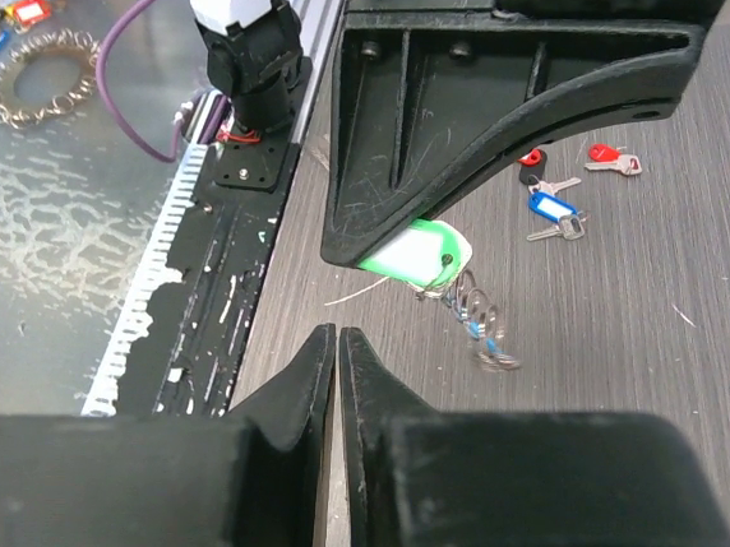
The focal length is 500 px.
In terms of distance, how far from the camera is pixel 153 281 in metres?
0.483

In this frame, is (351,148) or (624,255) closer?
(351,148)

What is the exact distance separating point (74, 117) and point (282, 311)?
37.9 centimetres

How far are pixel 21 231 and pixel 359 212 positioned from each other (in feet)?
1.658

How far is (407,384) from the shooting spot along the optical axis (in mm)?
425

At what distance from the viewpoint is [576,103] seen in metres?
0.140

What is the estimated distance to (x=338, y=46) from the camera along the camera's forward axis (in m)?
0.157

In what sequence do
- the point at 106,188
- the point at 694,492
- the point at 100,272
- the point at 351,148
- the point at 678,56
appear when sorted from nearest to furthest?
the point at 694,492 → the point at 678,56 → the point at 351,148 → the point at 100,272 → the point at 106,188

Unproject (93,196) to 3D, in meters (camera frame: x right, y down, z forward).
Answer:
(-0.297, -0.084, 0.535)

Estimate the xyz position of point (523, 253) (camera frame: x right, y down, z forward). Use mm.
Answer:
(149, -19, 476)

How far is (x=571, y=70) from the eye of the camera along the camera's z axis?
14.2 centimetres

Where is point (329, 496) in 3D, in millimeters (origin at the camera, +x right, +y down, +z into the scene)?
(-27, 174, 386)

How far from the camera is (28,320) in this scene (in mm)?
470

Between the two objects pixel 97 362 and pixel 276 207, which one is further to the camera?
pixel 276 207

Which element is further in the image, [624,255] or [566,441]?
[624,255]

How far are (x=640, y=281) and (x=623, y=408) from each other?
120mm

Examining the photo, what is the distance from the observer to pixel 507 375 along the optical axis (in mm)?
424

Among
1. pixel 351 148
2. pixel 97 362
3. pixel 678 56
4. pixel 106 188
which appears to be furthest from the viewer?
pixel 106 188

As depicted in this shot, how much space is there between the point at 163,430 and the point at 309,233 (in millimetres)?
470

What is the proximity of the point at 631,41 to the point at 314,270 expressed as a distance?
1.229 feet

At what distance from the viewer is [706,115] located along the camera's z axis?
1.767ft

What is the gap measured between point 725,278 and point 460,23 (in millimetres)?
433

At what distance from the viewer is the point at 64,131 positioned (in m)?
0.583
